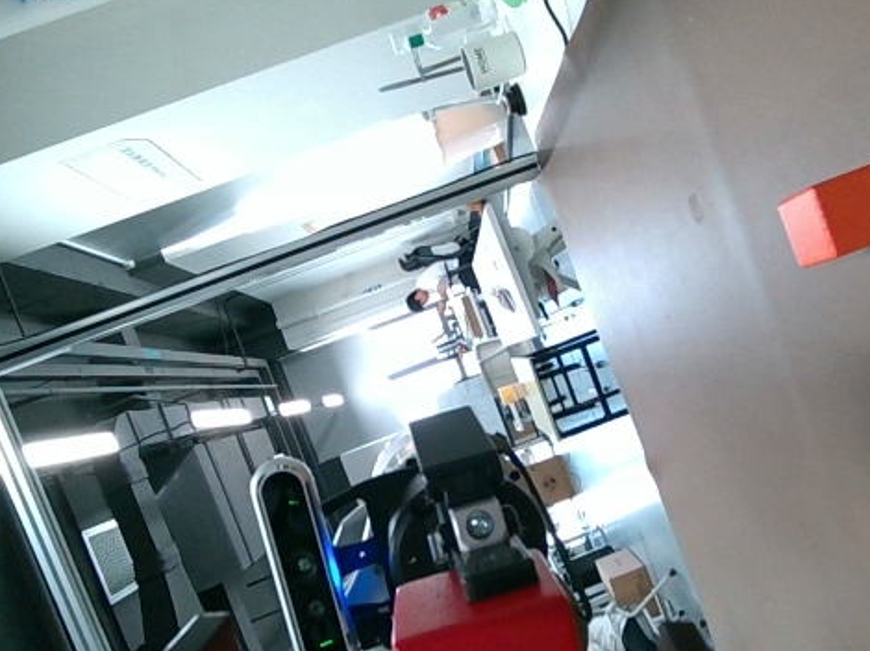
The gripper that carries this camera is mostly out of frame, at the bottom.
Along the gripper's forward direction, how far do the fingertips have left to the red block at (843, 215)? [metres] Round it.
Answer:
0.31m forward.
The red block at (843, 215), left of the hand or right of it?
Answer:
I'm going with right.
